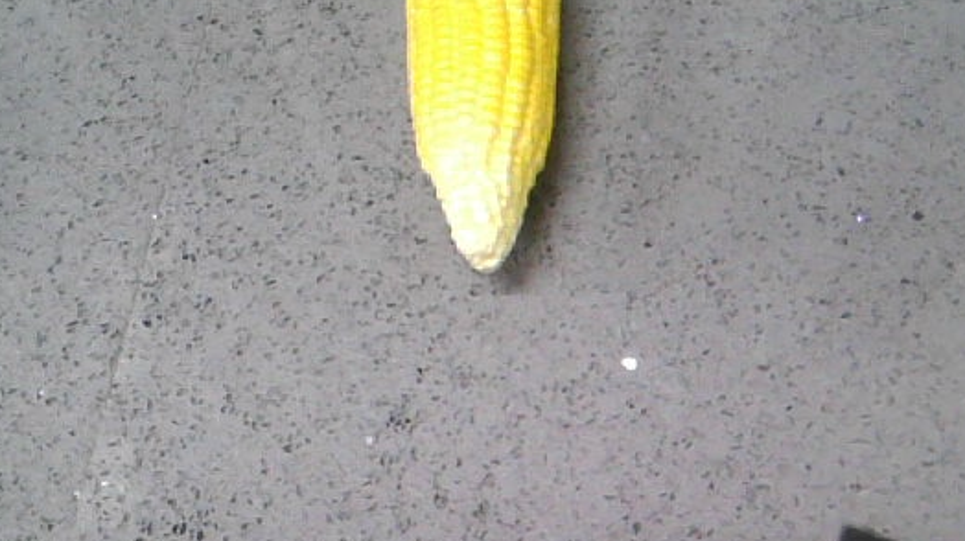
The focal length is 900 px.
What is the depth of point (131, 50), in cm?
32.1
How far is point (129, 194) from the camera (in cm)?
29.3
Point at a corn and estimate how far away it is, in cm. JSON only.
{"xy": [483, 21], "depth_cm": 26.4}
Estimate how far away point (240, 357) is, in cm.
26.7
